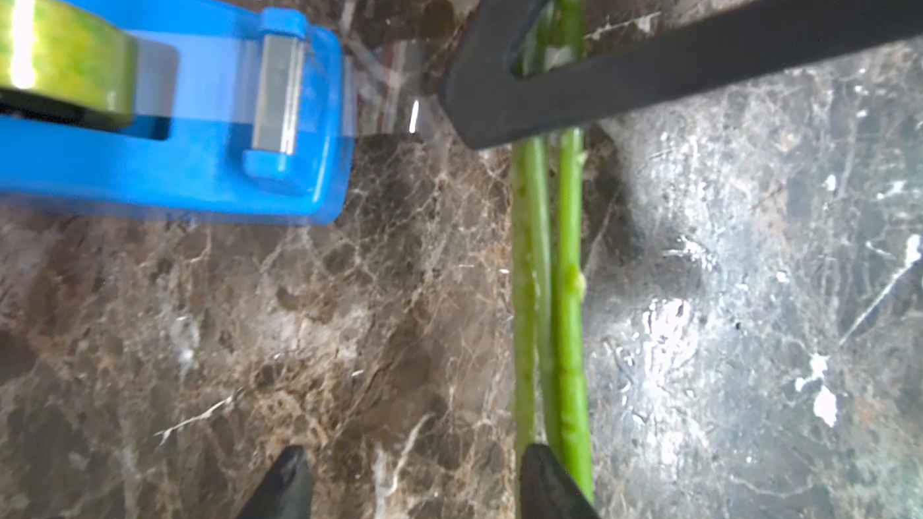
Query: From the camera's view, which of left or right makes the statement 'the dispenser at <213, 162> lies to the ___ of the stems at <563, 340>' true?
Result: left
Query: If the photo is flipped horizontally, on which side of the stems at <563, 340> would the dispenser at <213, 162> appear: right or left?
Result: right
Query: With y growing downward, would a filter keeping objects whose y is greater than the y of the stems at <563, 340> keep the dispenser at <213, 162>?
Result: no
